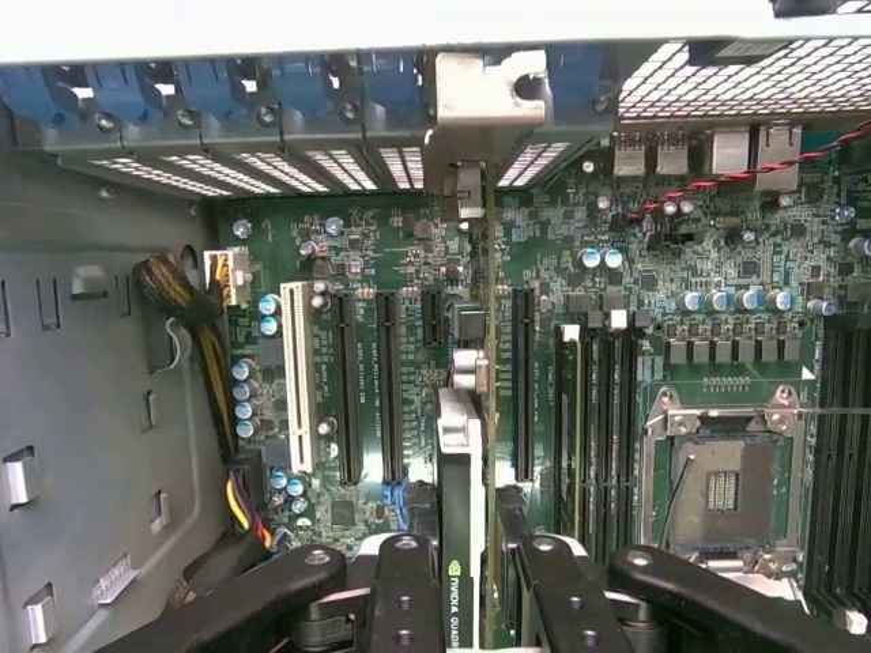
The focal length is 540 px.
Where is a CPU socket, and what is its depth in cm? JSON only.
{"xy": [720, 476], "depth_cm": 25.4}
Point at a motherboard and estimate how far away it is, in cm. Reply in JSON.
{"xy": [638, 301], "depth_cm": 24.5}
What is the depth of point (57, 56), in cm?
9.0
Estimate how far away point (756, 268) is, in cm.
24.1
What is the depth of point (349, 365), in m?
0.247
